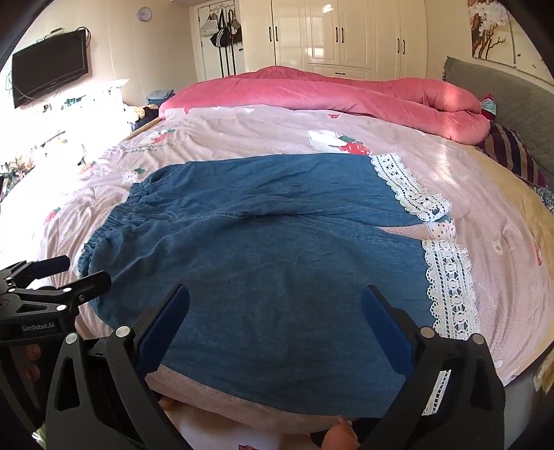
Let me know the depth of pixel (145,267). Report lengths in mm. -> roughly 200 millimetres
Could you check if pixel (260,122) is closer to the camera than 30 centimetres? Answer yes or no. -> no
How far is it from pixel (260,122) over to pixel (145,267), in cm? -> roughly 51.3 centimetres
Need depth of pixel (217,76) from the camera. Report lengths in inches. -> roughly 105.3 inches
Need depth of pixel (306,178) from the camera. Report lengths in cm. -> roughly 32.6 centimetres
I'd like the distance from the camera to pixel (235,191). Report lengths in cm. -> roughly 30.5 centimetres
